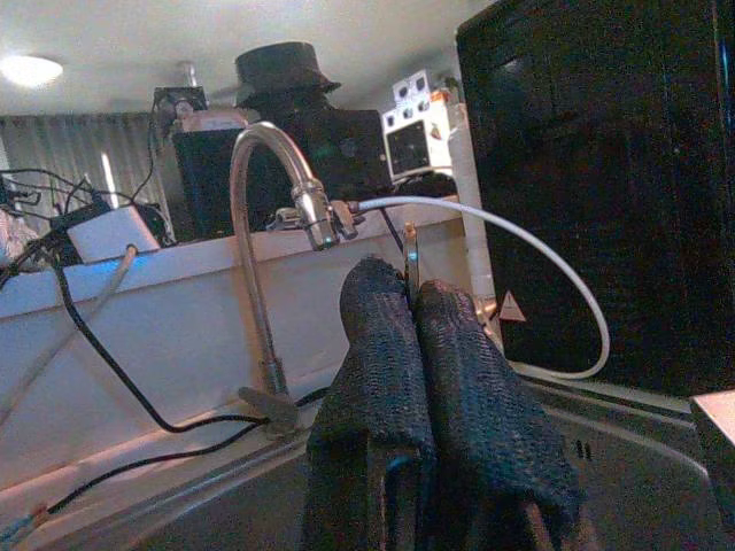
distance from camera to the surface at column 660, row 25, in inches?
In this image, the depth of the surface at column 660, row 25 is roughly 15.0 in.

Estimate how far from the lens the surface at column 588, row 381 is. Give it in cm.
From where the picture was taken, the surface at column 588, row 381 is about 52.2 cm away.

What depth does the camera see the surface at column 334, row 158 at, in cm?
From where the picture was taken, the surface at column 334, row 158 is about 65.6 cm away.

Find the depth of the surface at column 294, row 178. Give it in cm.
Relative to the camera, the surface at column 294, row 178 sits at a depth of 36.0 cm.

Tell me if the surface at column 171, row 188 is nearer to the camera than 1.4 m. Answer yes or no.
Yes.

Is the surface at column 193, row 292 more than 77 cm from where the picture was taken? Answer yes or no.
No.

